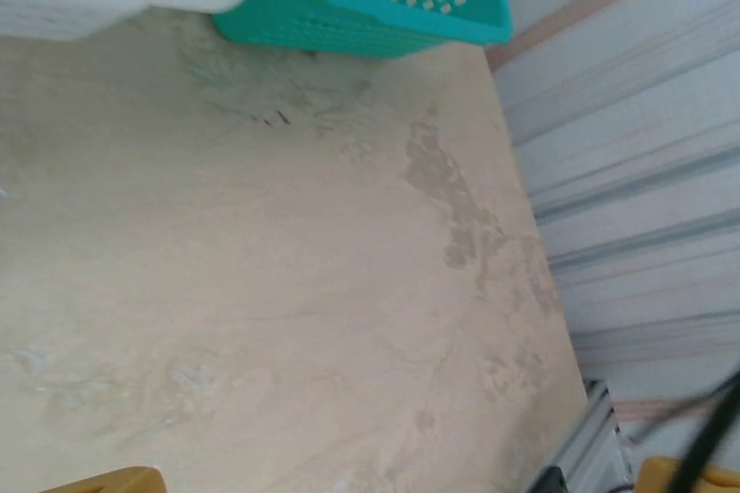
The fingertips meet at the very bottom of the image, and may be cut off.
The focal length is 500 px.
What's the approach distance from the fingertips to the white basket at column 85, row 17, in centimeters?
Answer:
17.5 cm ahead.
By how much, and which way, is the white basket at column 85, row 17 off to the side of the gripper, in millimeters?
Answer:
Roughly 134 mm left for the white basket at column 85, row 17.
